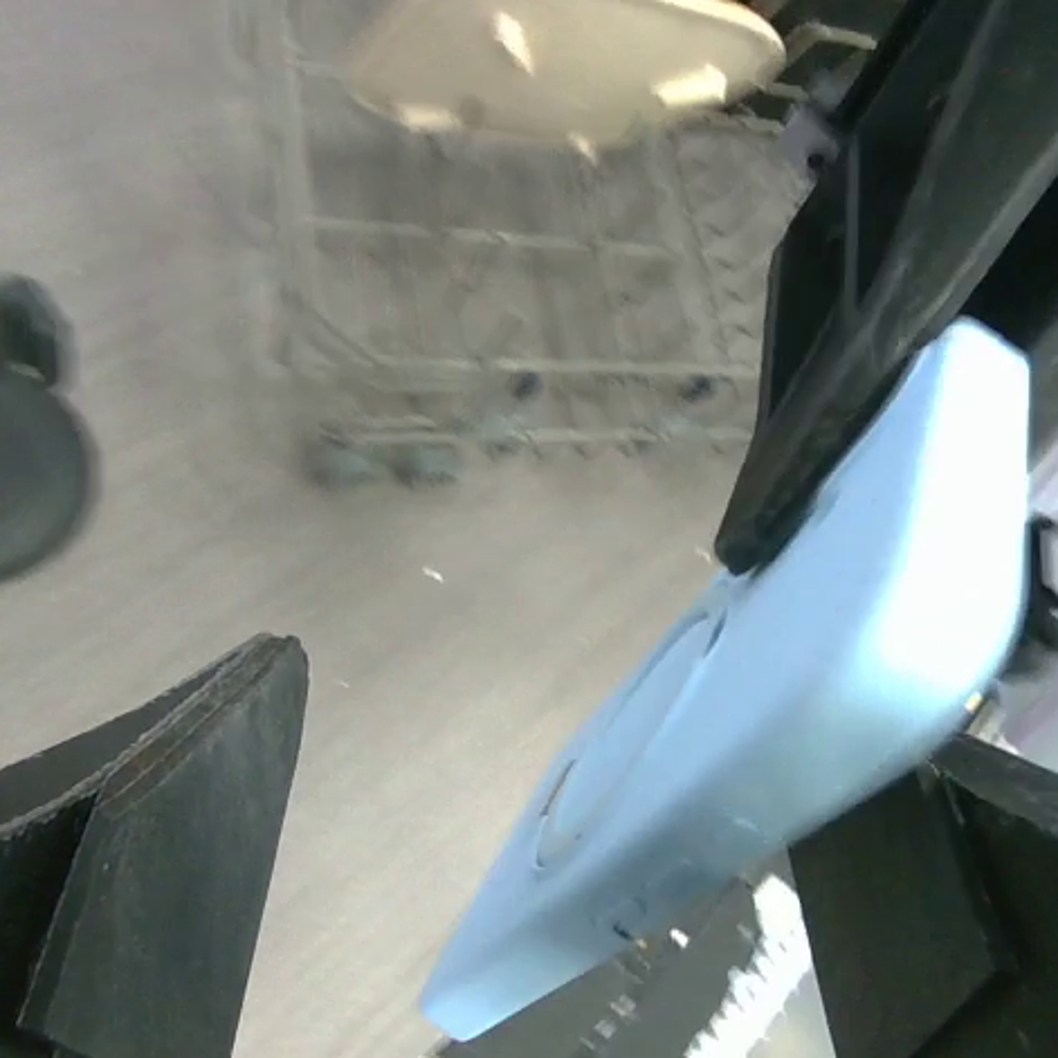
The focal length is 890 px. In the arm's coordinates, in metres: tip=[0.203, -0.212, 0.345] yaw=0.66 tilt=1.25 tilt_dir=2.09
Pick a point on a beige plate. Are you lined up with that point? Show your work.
Beige plate: at (589, 73)
Spot straight below the gripper: (270, 786)
Gap right in the image ≈ 0.097 m
Gap up in the image ≈ 0.329 m
Image right, in the arm's axes = (cos(yaw), sin(yaw)) = (cos(0.66), sin(0.66)) = (0.790, 0.613)
Image up, in the arm's axes = (-sin(yaw), cos(yaw)) = (-0.613, 0.790)
Move = gap right × image right + gap up × image up = 0.097 × (0.790, 0.613) + 0.329 × (-0.613, 0.790) = (-0.125, 0.319) m
New position = tip + move = (0.203, -0.212) + (-0.125, 0.319) = (0.078, 0.107) m
Length of the move = √((-0.125)² + 0.319²) = 0.343 m
Lined up (within 0.02 m)? 0.343 ≥ 0.02, so no
